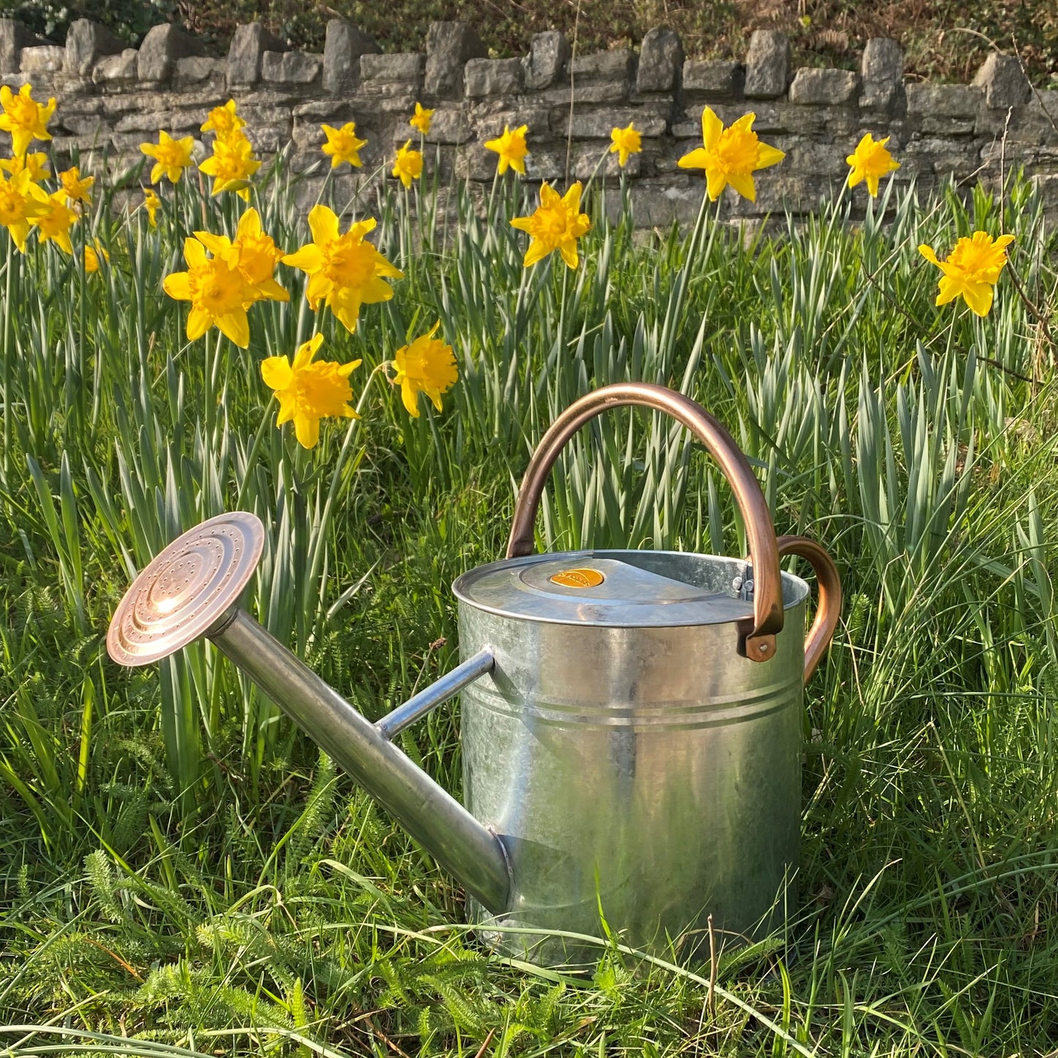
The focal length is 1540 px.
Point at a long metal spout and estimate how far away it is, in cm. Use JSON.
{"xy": [297, 690], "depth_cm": 83.4}
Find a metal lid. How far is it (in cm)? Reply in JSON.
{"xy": [611, 589], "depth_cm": 90.8}
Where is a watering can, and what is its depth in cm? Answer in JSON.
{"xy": [572, 716], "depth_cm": 88.0}
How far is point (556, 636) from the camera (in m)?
0.868
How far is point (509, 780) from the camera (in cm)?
91.5
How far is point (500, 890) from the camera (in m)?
0.924
